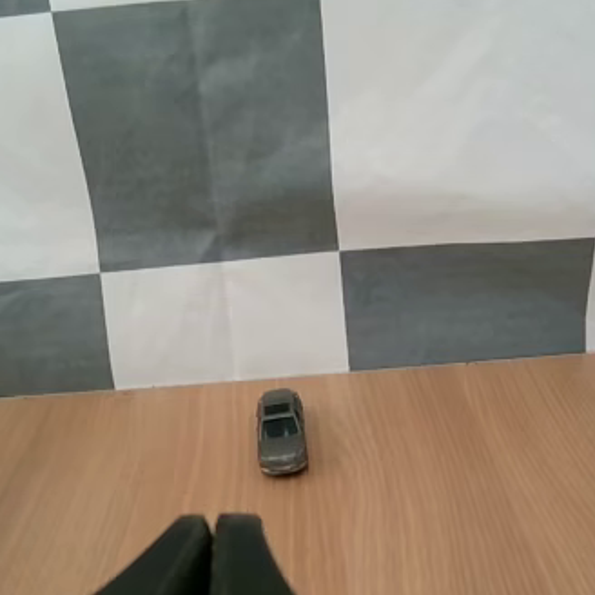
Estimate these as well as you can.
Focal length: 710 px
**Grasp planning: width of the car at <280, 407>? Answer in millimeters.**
24 millimeters.

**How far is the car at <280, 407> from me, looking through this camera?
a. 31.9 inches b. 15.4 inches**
b

